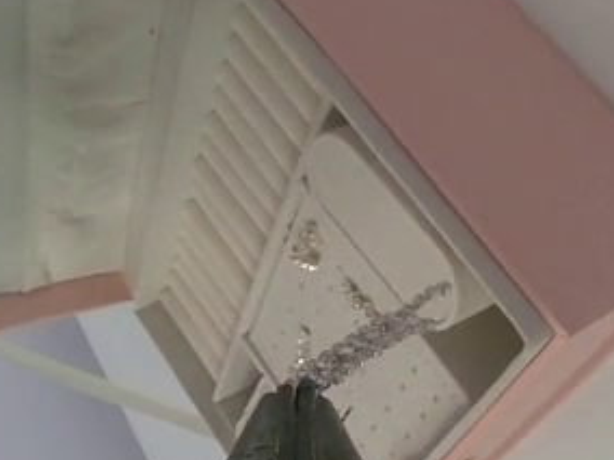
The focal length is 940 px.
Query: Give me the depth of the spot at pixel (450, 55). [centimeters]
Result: 29.3 centimeters
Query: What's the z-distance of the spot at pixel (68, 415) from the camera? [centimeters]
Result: 87.7 centimeters
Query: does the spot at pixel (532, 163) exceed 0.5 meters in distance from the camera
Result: no
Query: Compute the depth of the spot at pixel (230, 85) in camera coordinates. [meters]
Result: 0.352 meters
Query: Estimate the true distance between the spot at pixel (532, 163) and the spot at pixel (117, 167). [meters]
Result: 0.201 meters
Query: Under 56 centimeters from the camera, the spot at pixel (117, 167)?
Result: yes
